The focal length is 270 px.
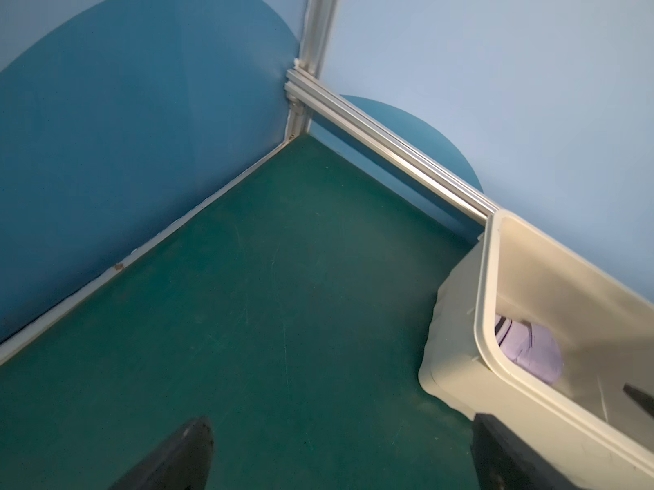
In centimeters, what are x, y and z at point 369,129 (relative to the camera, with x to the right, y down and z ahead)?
(6.8, -16.8, 44.0)

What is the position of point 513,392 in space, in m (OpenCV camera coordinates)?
(0.152, 0.113, 0.210)

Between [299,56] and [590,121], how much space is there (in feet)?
1.343

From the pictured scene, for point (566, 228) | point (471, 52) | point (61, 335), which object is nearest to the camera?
point (61, 335)

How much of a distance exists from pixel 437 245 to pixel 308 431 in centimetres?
33.1

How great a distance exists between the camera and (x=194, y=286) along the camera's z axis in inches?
12.12

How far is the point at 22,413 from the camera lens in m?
0.217

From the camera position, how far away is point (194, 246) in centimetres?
33.3

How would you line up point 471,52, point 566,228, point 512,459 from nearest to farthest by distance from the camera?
point 512,459 < point 471,52 < point 566,228

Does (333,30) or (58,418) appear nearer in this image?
(58,418)

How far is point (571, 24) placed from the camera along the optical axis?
30.7 cm

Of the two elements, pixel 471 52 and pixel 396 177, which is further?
pixel 396 177

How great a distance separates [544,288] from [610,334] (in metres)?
0.111

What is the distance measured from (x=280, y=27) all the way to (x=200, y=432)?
1.445ft

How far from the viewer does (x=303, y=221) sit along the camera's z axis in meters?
0.401

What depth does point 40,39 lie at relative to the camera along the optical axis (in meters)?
0.202

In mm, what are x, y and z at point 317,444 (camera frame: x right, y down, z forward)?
(-9, 181, 257)

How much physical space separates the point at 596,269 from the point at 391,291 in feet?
0.801

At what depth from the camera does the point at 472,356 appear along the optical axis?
8.59 inches

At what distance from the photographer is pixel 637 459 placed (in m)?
0.187

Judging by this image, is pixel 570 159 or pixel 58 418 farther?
pixel 570 159

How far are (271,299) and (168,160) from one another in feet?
0.644

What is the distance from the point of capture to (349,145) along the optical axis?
495 mm
